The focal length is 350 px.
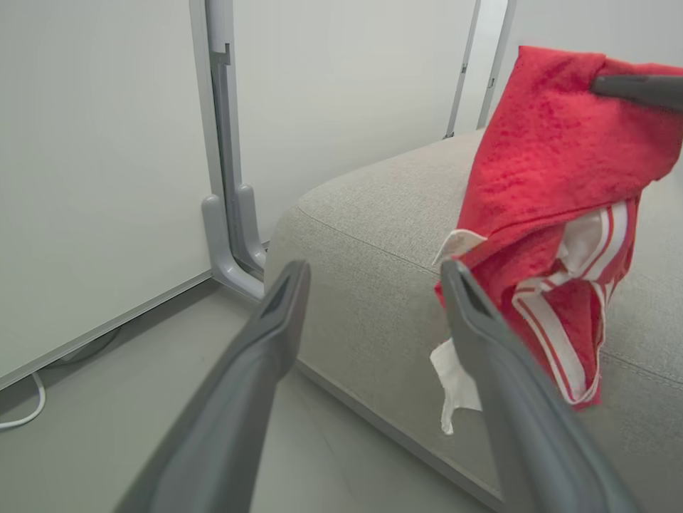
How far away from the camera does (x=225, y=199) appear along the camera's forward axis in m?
0.758

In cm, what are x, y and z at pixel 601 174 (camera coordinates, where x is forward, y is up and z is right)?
(17.8, 4.6, 14.8)

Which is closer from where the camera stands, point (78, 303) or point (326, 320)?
point (326, 320)

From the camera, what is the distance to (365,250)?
398 mm

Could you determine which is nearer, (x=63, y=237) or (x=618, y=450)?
(x=618, y=450)

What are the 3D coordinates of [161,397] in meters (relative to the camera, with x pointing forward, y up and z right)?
(0.606, -0.230, -0.293)

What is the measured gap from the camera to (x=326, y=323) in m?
0.447

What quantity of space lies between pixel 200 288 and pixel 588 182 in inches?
31.85

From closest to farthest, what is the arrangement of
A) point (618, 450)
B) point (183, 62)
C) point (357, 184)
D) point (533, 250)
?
point (533, 250) → point (618, 450) → point (357, 184) → point (183, 62)

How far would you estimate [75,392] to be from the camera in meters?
0.606

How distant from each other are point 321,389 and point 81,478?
1.133ft

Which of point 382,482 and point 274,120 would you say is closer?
point 382,482

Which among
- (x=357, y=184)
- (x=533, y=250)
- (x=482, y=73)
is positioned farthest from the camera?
(x=482, y=73)

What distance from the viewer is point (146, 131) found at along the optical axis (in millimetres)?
560

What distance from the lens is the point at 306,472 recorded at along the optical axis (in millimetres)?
510

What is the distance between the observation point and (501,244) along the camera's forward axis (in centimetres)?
18.6

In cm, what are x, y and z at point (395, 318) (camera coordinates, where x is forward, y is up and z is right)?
(37.4, -6.7, 5.9)

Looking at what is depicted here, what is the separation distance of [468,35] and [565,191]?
1378 mm

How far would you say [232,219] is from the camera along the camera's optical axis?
0.783 metres

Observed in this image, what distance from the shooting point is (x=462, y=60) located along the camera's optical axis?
128.7 centimetres

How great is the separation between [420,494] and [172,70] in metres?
0.725

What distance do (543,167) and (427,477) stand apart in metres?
0.487

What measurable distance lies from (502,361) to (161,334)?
0.770 meters
